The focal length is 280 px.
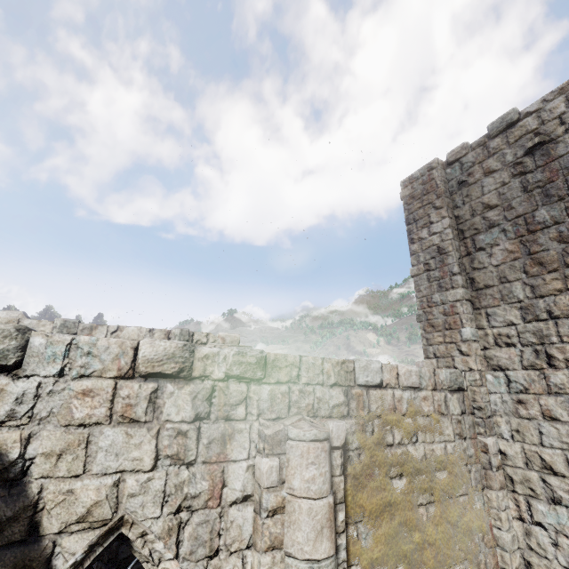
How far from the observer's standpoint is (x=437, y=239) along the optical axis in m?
7.84

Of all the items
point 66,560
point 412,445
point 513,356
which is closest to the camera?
point 66,560

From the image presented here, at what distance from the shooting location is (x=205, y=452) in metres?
3.48

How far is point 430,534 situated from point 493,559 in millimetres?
1980

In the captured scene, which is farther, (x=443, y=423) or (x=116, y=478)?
(x=443, y=423)

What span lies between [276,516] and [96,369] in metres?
2.75

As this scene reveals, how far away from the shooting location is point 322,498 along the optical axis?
139 inches

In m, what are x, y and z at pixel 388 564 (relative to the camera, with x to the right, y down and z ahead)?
(1.56, 4.21, 4.27)

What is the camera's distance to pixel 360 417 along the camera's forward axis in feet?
15.6

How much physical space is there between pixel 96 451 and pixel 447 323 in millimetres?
7479

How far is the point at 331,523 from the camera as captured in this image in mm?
3477

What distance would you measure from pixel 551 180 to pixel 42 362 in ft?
30.6

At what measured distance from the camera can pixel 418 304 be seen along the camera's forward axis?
8.05 metres

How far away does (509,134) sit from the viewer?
23.0 feet

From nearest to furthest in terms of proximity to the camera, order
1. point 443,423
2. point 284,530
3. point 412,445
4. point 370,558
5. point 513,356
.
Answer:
point 284,530
point 370,558
point 412,445
point 443,423
point 513,356

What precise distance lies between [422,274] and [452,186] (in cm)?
265

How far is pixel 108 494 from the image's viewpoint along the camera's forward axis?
293 centimetres

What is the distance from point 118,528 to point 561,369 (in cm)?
754

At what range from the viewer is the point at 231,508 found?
136 inches

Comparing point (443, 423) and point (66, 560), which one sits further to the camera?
point (443, 423)

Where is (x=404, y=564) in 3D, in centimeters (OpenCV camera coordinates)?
(187, 435, 442)

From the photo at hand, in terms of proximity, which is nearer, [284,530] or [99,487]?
[99,487]

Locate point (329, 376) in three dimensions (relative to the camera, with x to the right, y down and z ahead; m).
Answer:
(0.74, 1.51, 4.68)
